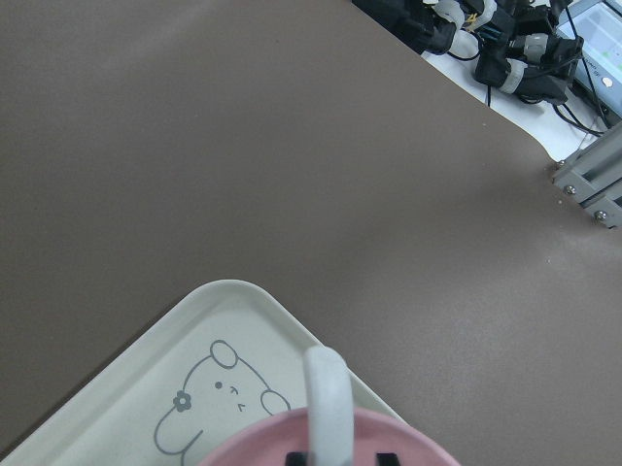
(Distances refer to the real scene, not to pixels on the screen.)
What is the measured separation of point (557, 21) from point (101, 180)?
24.15 inches

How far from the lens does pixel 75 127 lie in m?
0.30

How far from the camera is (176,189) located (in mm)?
301

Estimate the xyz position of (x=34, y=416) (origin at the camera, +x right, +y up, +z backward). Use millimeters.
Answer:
(-140, -92, -228)

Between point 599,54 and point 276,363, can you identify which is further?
point 599,54

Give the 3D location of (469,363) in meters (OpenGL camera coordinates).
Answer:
(0.105, -0.085, -0.299)

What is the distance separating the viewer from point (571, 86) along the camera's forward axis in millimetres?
638

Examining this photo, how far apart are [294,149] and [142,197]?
0.12 metres

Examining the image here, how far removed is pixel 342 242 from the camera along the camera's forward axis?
315 mm

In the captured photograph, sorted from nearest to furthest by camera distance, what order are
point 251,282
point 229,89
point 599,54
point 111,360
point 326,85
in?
point 111,360 → point 251,282 → point 229,89 → point 326,85 → point 599,54

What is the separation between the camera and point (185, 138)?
31.9 centimetres

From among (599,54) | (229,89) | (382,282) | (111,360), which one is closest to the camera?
(111,360)

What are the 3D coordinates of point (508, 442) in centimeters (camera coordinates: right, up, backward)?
(12.4, -13.0, -28.2)

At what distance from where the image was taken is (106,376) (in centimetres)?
23.3

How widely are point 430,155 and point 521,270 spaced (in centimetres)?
11.4

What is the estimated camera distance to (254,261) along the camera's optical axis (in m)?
0.29

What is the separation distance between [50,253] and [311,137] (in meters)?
0.20

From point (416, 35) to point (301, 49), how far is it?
0.16 m

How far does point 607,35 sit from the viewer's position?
2.269 ft

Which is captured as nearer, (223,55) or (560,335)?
(560,335)

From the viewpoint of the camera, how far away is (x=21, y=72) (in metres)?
0.31

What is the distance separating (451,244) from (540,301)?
7.8cm

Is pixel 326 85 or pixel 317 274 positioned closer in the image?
pixel 317 274
